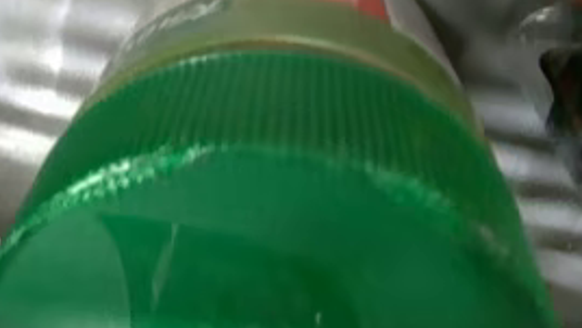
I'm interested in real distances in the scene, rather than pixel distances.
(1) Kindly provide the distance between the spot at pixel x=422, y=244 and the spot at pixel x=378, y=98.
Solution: 1.7 centimetres
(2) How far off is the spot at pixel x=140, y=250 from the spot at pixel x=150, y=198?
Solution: 0.6 centimetres
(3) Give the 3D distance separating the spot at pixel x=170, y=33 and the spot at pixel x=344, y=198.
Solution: 3.7 centimetres
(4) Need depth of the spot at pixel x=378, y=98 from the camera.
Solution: 7.5 centimetres
